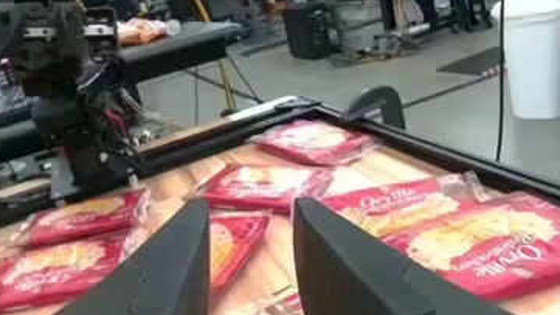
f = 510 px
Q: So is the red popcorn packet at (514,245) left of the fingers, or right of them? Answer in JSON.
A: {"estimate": "right"}
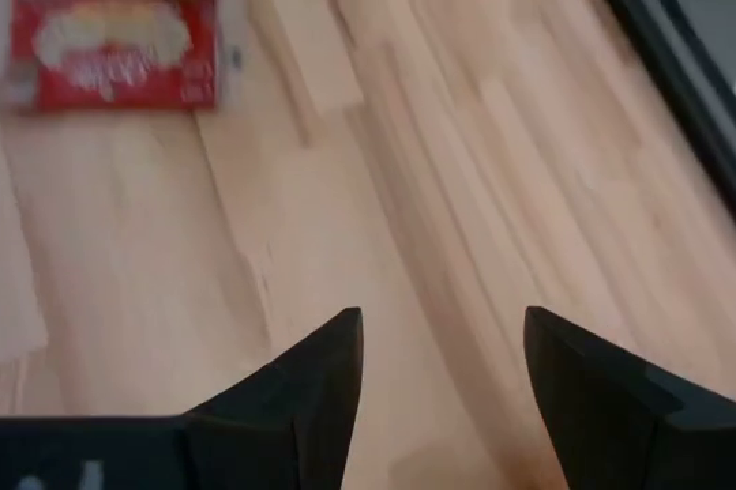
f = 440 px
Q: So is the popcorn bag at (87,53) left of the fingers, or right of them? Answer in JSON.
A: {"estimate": "left"}
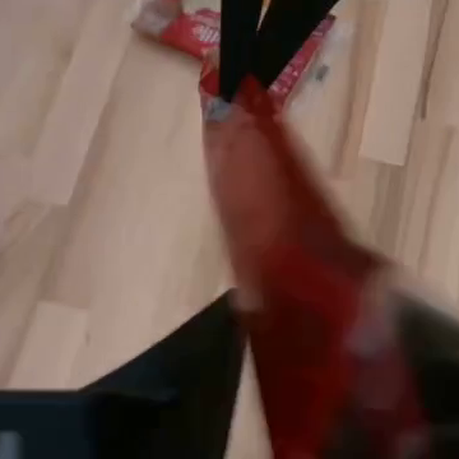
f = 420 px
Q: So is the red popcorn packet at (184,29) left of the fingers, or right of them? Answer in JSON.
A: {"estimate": "left"}
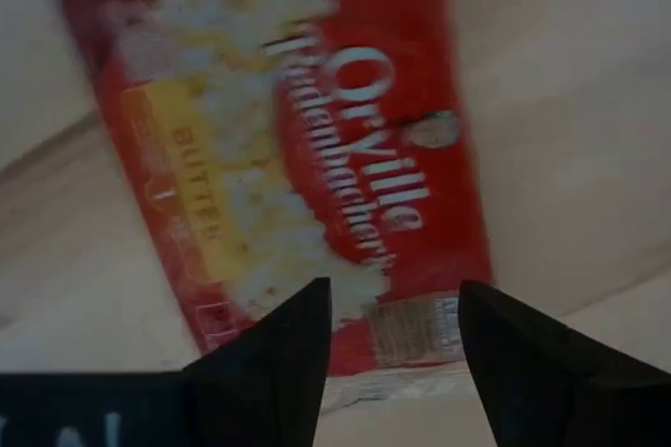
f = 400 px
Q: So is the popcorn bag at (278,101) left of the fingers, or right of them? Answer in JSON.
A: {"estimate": "left"}
